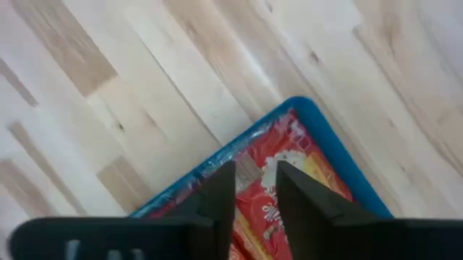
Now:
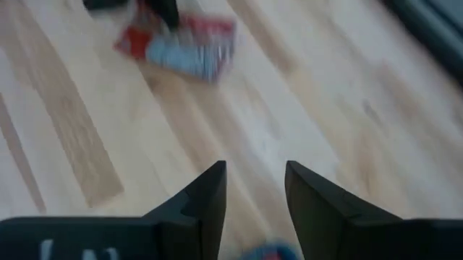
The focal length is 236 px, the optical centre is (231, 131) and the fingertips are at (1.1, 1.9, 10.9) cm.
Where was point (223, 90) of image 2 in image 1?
out of view
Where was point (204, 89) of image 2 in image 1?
out of view
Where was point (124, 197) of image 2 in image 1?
[118, 81]
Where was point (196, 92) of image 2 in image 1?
out of view
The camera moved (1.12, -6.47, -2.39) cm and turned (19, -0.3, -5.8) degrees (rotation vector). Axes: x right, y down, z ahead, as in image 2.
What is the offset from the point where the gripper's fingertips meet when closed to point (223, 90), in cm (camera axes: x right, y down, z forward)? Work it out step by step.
In image 1: out of view, so can't triangulate
Depth ~ 34.7 cm
Right of the camera = (x - centre x) * depth / focal length = (223 - 231) * 34.7 / 236 = -1.2 cm
Down from the camera = (y - centre y) * depth / focal length = (90 - 131) * 34.7 / 236 = -6.0 cm
From the fingertips = (right, down, depth) - fingertips = (-1.2, -6.0, 34.7) - (1.1, 1.9, 10.9) = (-2.3, -7.9, 23.8) cm
Between the fingers? no
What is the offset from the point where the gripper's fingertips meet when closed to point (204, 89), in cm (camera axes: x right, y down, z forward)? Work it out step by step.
In image 1: out of view, so can't triangulate
Depth ~ 34.7 cm
Right of the camera = (x - centre x) * depth / focal length = (204 - 231) * 34.7 / 236 = -4.0 cm
Down from the camera = (y - centre y) * depth / focal length = (89 - 131) * 34.7 / 236 = -6.2 cm
From the fingertips = (right, down, depth) - fingertips = (-4.0, -6.2, 34.7) - (1.1, 1.9, 10.9) = (-5.1, -8.1, 23.8) cm
Between the fingers? no
